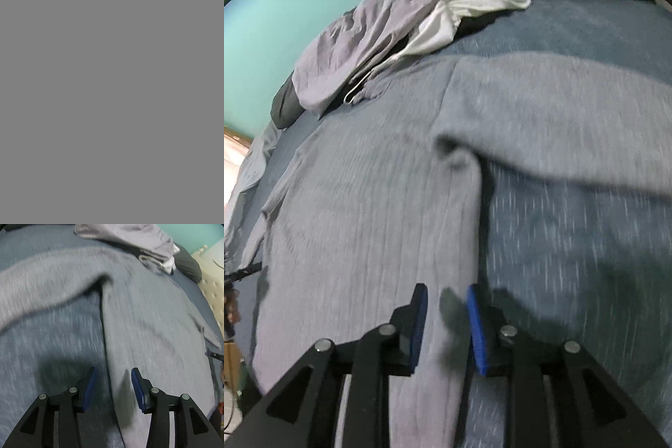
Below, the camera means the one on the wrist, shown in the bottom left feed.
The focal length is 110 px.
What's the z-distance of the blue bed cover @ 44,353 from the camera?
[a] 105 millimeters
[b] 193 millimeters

[a] 105 millimeters

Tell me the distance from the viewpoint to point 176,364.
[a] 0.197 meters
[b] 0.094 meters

[a] 0.197 meters

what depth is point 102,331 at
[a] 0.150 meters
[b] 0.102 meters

[a] 0.150 meters

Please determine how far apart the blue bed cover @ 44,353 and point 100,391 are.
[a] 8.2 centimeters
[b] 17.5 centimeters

[a] 8.2 centimeters

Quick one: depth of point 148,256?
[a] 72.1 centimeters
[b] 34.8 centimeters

[b] 34.8 centimeters

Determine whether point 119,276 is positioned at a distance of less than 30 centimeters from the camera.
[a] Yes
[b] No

[a] Yes

